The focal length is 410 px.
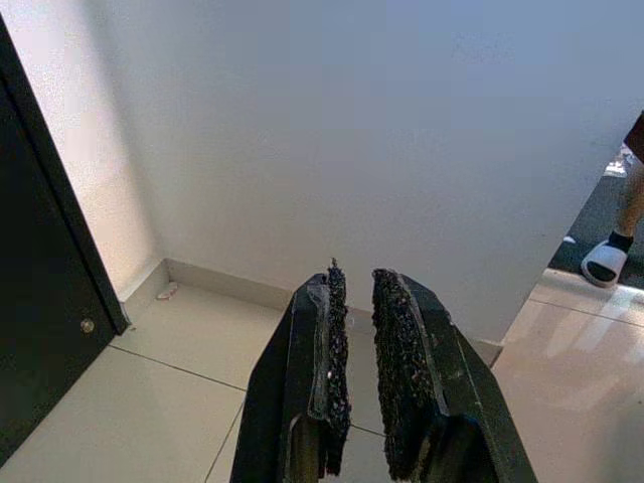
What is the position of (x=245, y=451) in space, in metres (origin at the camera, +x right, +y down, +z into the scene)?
(-0.012, 0.033, 0.063)

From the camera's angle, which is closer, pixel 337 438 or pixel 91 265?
pixel 337 438

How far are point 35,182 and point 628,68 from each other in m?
0.965

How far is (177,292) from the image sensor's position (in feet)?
3.681

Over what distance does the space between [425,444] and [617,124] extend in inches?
28.84

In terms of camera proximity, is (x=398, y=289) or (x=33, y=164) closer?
(x=398, y=289)

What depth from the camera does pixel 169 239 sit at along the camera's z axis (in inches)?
41.76

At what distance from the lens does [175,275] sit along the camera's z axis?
1.131 metres

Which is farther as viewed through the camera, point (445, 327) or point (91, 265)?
point (91, 265)

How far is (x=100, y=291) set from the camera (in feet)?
3.014

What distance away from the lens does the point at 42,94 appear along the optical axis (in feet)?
2.311

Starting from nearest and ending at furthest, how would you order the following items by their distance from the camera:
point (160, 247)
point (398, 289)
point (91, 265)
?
point (398, 289) → point (91, 265) → point (160, 247)

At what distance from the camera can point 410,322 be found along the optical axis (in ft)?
0.281

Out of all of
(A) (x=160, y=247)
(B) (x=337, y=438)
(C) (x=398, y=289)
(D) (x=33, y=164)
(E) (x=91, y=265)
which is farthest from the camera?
(A) (x=160, y=247)

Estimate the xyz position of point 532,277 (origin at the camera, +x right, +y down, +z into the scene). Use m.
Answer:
(0.428, 0.083, 0.823)

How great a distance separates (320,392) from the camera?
69mm

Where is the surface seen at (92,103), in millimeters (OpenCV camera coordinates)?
(-453, -262, 802)

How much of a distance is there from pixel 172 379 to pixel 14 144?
0.572 m

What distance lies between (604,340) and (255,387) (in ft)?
4.128

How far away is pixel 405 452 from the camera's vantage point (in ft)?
0.244

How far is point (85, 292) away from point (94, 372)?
20.1 centimetres

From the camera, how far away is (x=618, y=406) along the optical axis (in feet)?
3.031
